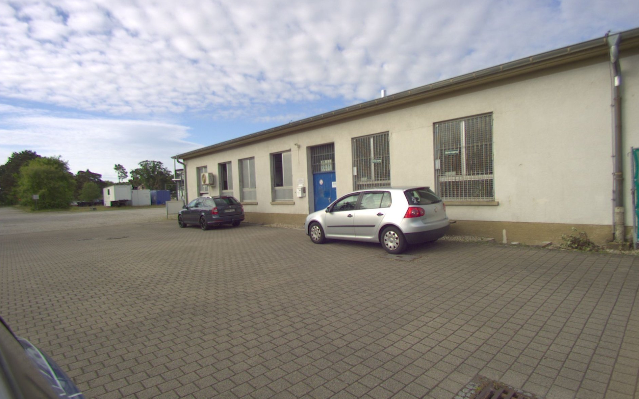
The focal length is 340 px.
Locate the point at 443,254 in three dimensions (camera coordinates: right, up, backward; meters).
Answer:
(2.66, -1.13, -7.26)

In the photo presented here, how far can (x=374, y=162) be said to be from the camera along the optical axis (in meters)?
13.4

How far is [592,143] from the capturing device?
7.16 m

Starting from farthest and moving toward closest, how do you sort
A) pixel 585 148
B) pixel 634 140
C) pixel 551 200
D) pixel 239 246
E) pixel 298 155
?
pixel 298 155, pixel 239 246, pixel 551 200, pixel 585 148, pixel 634 140

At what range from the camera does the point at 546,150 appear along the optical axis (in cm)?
778

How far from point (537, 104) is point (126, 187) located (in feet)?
198

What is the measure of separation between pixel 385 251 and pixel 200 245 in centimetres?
558

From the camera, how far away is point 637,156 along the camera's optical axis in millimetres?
6594

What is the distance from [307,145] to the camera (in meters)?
13.7

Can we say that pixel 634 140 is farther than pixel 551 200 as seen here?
No

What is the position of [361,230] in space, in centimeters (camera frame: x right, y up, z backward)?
(102, -74, -822)

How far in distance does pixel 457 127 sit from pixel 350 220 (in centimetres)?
398

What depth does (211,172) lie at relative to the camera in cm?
2006

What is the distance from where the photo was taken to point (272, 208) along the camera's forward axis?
1571 centimetres

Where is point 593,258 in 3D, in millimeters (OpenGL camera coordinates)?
(4818, -1009, -5998)

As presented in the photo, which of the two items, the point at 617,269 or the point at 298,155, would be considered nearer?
the point at 617,269

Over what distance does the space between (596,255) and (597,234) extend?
1.29 metres

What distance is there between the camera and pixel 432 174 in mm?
9820

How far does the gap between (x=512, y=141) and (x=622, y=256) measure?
3316mm

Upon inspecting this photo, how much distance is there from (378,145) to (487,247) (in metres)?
5.01

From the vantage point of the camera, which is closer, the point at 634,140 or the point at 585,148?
the point at 634,140

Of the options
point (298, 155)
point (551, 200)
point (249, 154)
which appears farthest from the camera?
point (249, 154)

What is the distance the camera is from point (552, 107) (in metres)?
7.65
